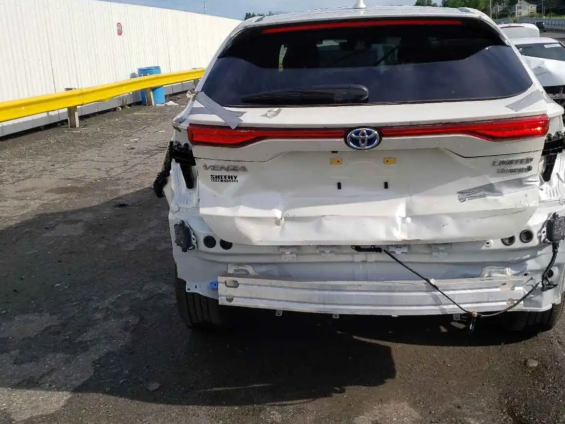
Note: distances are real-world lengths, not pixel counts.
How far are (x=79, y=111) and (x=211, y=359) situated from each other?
11894 mm

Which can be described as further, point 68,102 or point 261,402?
point 68,102

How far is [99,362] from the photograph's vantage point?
366 centimetres

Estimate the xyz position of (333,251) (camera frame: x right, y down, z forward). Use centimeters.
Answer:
(25, 19, 291)

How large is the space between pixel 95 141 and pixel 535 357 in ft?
31.7

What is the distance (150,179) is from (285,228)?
18.3 feet

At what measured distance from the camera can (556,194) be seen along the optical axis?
2952mm

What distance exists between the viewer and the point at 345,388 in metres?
3.26

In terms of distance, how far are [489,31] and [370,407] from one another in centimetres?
209

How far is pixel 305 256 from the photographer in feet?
9.65

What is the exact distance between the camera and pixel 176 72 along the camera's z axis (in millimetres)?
18358

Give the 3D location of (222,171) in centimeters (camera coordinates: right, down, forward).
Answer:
(-29, -20, 295)

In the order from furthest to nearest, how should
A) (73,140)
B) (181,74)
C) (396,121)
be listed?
(181,74)
(73,140)
(396,121)

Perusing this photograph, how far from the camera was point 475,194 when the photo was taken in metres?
2.80

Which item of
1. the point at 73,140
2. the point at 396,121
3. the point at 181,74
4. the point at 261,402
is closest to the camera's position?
the point at 396,121

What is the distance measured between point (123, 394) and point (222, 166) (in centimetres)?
137

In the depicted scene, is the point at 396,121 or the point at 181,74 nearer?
the point at 396,121

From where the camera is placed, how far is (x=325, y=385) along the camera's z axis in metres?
3.30

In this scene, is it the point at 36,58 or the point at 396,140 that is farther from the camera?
the point at 36,58

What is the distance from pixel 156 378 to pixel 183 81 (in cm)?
1606

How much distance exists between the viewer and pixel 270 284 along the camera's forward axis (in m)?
2.97

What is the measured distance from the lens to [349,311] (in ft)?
9.46

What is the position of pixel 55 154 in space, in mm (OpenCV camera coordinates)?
(-3756, -959, 10187)
